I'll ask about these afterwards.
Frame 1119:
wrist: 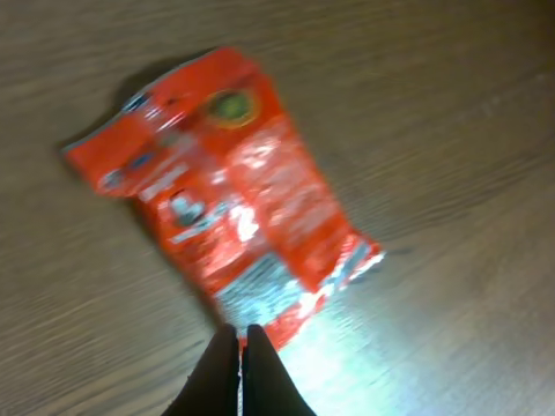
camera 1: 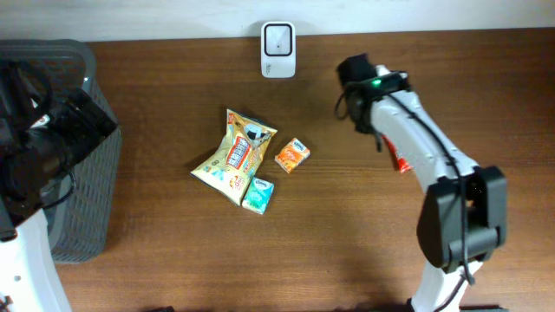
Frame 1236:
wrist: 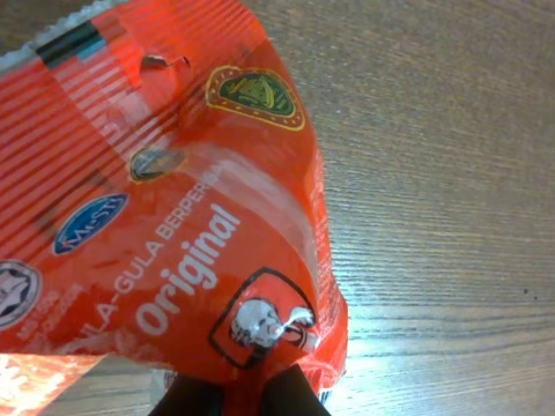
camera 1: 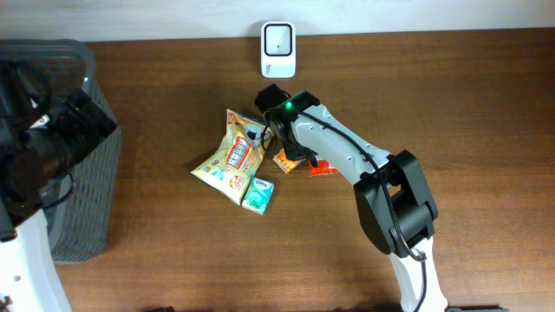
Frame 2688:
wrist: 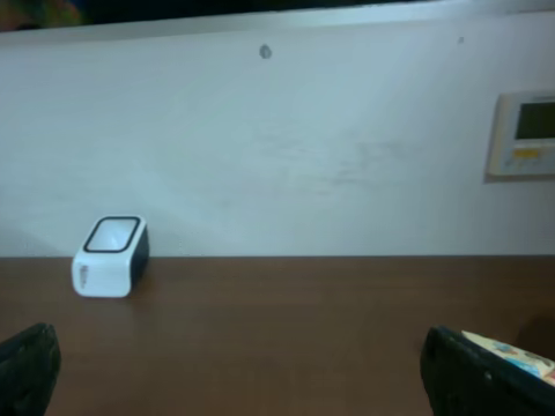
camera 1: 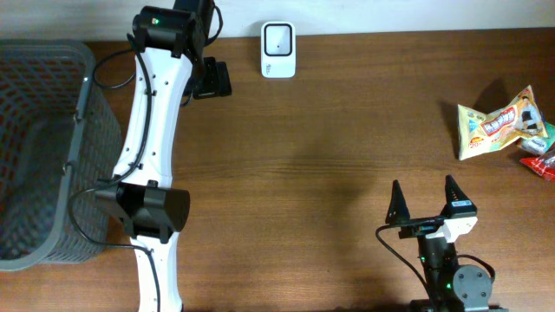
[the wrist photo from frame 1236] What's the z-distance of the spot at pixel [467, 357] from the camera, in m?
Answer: 0.220
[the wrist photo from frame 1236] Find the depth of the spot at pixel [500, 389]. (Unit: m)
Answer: 0.243
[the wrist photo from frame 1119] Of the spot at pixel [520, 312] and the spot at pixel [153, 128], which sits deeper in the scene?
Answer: spot at pixel [520, 312]
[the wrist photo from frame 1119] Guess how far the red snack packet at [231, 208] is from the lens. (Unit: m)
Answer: 0.194
